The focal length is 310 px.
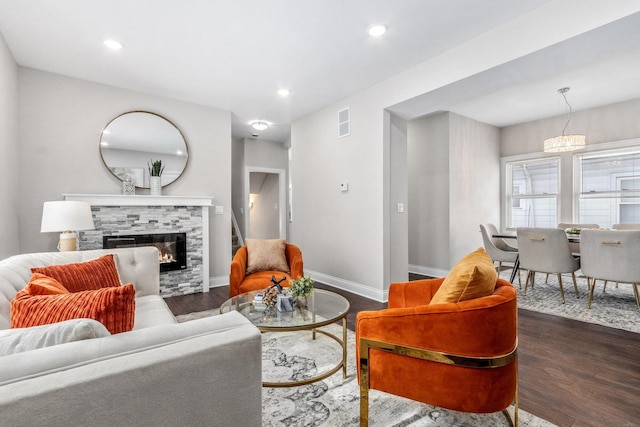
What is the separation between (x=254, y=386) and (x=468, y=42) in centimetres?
319

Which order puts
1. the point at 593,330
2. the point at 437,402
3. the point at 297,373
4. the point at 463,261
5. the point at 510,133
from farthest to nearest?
the point at 510,133 → the point at 593,330 → the point at 297,373 → the point at 463,261 → the point at 437,402

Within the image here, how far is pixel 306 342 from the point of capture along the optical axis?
8.22 feet

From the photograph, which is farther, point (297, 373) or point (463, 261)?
point (297, 373)

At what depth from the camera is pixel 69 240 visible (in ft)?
9.61

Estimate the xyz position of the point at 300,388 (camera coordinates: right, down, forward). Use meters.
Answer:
(-0.12, 1.07, 1.89)

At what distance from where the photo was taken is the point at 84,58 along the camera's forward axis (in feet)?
10.3

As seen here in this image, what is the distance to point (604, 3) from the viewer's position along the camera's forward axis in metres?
2.06

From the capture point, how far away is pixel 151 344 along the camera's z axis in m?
0.91

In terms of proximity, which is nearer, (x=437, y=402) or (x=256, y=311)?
(x=437, y=402)

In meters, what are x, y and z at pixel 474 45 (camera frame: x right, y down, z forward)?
(1.38, -1.50, 2.78)

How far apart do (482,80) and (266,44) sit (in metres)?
2.04

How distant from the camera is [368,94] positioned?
390 centimetres

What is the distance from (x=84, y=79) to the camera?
362 centimetres

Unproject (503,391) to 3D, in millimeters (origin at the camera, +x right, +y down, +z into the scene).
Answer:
(782, 759, 1322)

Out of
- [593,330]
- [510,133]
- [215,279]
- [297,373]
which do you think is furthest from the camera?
[510,133]

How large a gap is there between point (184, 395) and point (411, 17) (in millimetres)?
2856

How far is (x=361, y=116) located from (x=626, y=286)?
436 centimetres

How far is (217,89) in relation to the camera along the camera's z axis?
389 centimetres

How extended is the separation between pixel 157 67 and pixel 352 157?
245 cm

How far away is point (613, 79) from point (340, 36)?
149 inches

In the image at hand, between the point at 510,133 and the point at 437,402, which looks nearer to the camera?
the point at 437,402

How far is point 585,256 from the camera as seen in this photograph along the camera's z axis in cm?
335
